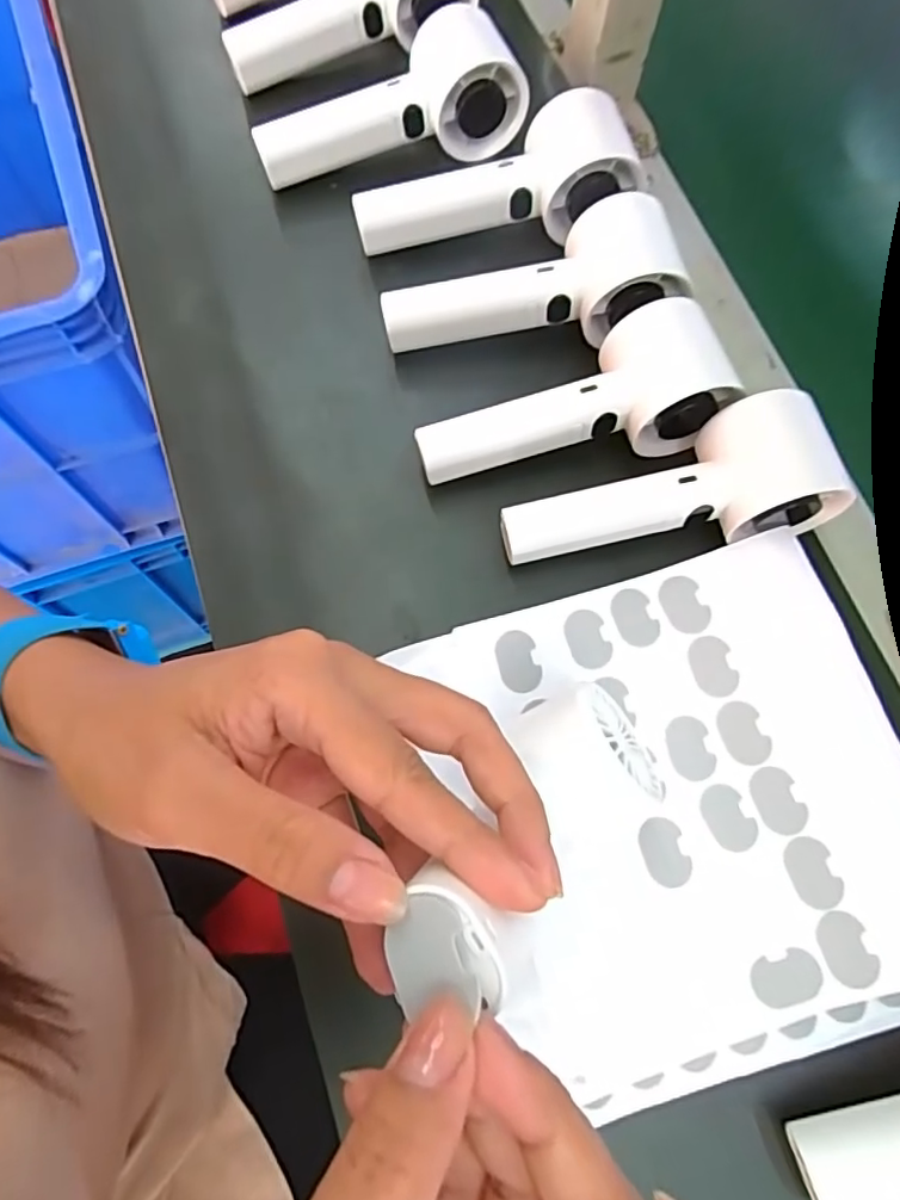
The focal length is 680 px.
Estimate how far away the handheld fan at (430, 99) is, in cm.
40.3
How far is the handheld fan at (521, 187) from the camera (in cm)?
37.8
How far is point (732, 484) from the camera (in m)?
0.30
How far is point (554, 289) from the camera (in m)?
0.33
